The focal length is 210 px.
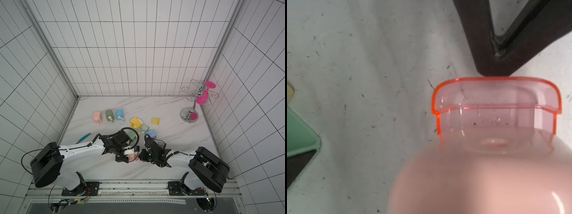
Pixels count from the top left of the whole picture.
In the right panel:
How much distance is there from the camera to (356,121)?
13.7 cm

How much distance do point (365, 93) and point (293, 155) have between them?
0.043 m

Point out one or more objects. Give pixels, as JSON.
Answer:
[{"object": "tray", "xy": [496, 103]}]

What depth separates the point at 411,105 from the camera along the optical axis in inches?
5.01

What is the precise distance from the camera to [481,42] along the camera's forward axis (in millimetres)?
82

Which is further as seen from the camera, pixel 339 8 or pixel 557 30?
pixel 339 8

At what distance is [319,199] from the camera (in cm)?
14.8

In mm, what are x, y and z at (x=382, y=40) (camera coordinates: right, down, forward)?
(-23, -34, 129)

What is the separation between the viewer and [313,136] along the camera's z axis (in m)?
0.142

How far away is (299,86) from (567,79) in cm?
15.0

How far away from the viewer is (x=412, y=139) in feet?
0.421

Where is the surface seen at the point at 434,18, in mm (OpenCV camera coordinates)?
(4, -45, 120)

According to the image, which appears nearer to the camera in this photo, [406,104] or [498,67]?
[498,67]

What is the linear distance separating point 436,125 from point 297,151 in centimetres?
7.0

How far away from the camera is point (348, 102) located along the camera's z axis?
5.43 inches

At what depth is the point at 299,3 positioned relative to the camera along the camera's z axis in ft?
0.464

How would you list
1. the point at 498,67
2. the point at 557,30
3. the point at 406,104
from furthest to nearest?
the point at 406,104
the point at 498,67
the point at 557,30
